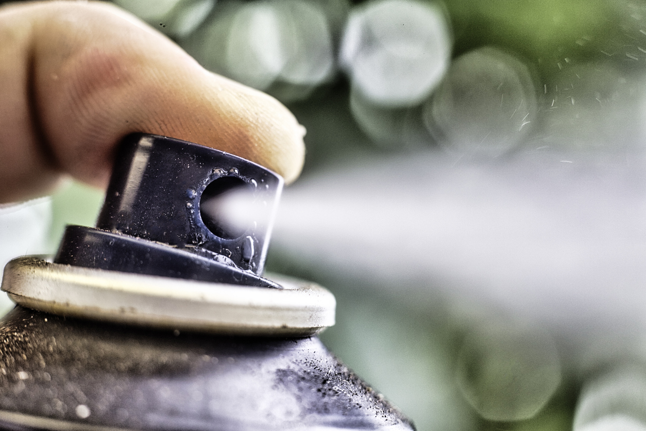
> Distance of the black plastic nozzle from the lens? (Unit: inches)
2.4 inches
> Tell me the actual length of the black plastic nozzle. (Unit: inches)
0.8 inches
